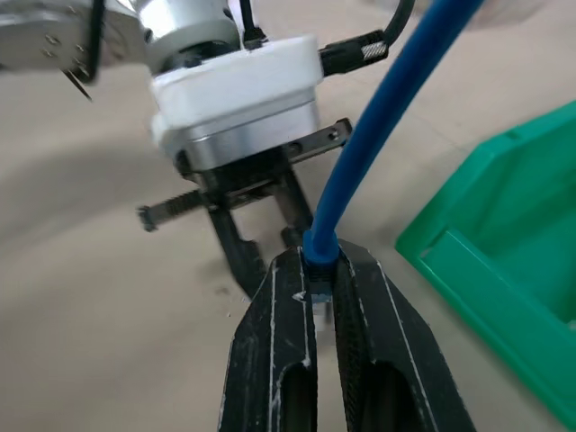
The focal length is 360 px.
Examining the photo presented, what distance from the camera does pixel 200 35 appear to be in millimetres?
147

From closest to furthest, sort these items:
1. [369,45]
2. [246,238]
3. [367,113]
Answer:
[367,113] < [369,45] < [246,238]

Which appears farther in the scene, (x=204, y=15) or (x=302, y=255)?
(x=204, y=15)

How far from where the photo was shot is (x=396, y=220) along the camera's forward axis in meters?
0.227

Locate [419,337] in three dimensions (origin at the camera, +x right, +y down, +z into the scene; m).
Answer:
(0.024, 0.022, 0.063)

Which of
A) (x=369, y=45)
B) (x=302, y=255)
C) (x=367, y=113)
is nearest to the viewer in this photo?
(x=367, y=113)

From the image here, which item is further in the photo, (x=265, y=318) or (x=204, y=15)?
(x=204, y=15)

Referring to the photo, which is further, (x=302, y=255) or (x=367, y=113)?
(x=302, y=255)

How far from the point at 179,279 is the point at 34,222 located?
0.395ft

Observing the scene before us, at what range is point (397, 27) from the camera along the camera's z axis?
0.474ft

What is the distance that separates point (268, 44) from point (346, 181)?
64mm

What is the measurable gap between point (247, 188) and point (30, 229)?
173mm

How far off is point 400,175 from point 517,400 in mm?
152

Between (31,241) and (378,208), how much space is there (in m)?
0.228

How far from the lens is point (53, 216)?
242 millimetres

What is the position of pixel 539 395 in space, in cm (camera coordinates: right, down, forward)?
(10.3, 7.2, 14.0)

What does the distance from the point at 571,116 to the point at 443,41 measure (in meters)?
0.154

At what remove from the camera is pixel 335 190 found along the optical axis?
69 millimetres

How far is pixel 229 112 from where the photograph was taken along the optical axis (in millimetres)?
110

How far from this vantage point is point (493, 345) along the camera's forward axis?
0.500 feet

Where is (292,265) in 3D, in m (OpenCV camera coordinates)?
(0.002, 0.011, 0.081)

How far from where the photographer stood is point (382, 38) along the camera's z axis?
143 millimetres

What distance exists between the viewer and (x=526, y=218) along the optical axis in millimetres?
203
